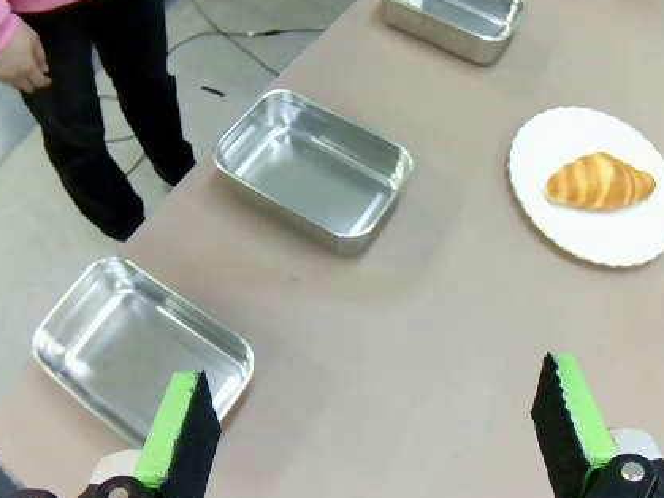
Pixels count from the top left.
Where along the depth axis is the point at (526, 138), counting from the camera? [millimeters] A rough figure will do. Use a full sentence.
The estimated depth of the point at (526, 138) from the camera is 649 millimetres.
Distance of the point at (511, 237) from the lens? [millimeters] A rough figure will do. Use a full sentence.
Looking through the camera, the point at (511, 237) is about 601 millimetres away.
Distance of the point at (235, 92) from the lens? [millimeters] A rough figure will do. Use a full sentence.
In this image, the depth of the point at (235, 92) is roughly 1847 millimetres.
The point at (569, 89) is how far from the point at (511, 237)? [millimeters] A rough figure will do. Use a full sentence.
Going straight from the point at (511, 237) to the point at (569, 89) covers 265 millimetres.
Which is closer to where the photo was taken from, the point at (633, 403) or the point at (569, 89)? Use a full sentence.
Between the point at (633, 403) and the point at (569, 89), the lens is nearest to the point at (633, 403).
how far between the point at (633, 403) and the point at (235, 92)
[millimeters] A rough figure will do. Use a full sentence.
The estimated distance from the point at (235, 92) to the point at (633, 403) is 1620 millimetres.
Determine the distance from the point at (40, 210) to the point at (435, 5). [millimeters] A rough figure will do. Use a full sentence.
Going straight from the point at (40, 210) to the point at (435, 5) covers 1370 millimetres.
